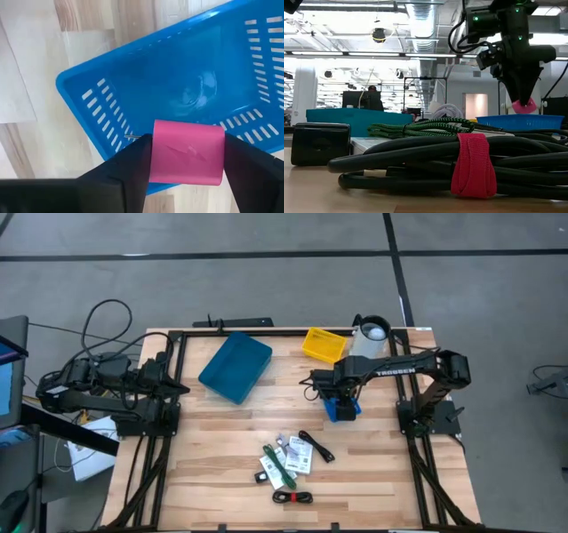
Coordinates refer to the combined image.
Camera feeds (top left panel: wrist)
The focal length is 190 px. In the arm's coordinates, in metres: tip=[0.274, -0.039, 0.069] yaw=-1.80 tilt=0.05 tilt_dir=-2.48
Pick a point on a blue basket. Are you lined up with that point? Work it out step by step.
Blue basket: pixel (262, 124)
Where the gripper would land: (187, 140)
Error right in the picture ≈ 0.076 m
Error up in the picture ≈ -0.020 m (as if seen from straight overhead; perspective puts the point's pixel above the landing spot)
Picture right, in the arm's axes = (cos(yaw), sin(yaw)) = (cos(-1.80), sin(-1.80)) = (-0.227, -0.974)
Picture up, in the arm's axes = (-sin(yaw), cos(yaw)) = (0.974, -0.227)
Move = error right × picture right + error up × picture up = 0.076 × (-0.227, -0.974) + (-0.020) × (0.974, -0.227) = (-0.037, -0.069) m
New position = tip + move = (0.274, -0.039) + (-0.037, -0.069) = (0.237, -0.108) m
Distance to move = √((-0.037)² + (-0.069)²) = 0.078 m
Lined up (within 0.02 m)? 0.078 ≥ 0.02, so no
